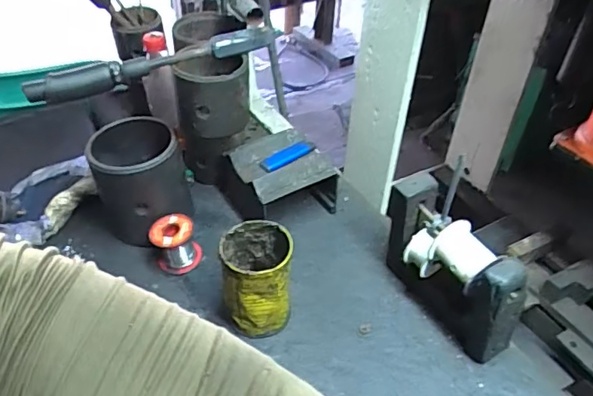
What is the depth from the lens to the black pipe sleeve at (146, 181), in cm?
66.2
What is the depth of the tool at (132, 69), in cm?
55.8
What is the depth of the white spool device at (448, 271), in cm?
55.6
